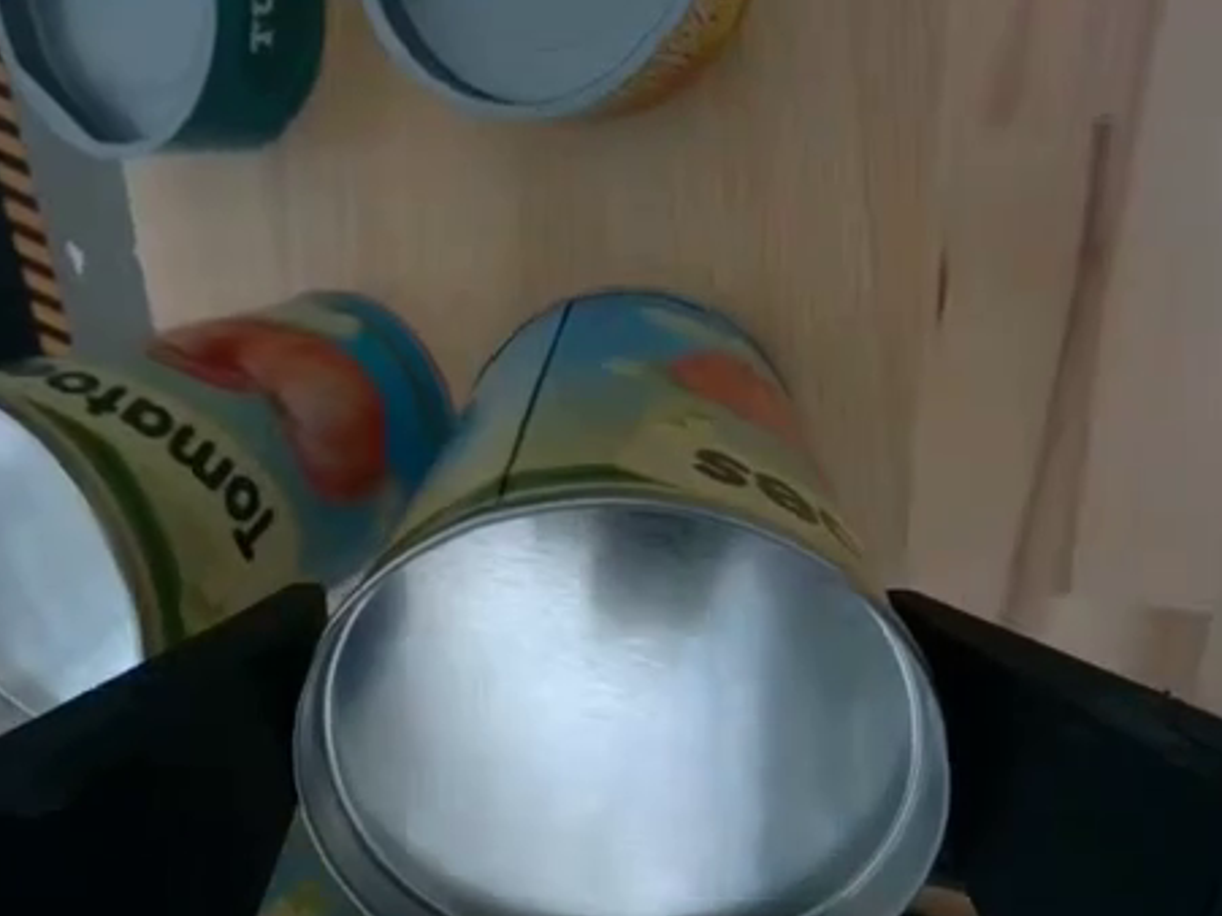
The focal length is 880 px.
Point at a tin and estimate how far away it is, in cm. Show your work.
Position in the image: (532, 52)
Opposite edges: (391, 52), (716, 52)
Span in the image = 716 - 391 = 325 px
Physical span ≈ 5.6 cm
Distance = focal length × physical span / span in the image = 880 × 5.6 / 325 = 15.2 cm
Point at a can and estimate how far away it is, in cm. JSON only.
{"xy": [93, 500], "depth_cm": 12.3}
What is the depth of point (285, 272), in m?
0.216
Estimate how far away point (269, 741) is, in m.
0.086
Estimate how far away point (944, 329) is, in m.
0.292
